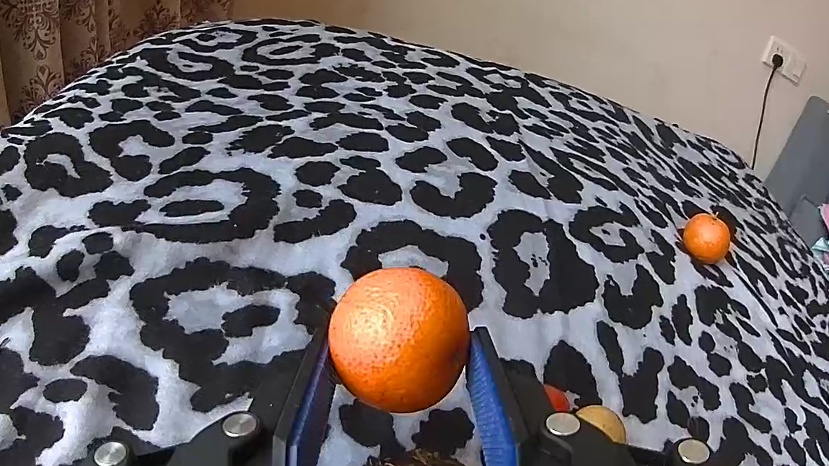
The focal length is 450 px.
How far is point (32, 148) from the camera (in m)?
0.191
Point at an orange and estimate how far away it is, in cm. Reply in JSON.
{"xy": [399, 324], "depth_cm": 10.4}
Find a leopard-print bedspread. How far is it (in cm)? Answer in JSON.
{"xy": [146, 243], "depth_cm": 17.3}
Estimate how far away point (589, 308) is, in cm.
22.4
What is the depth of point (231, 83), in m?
0.314
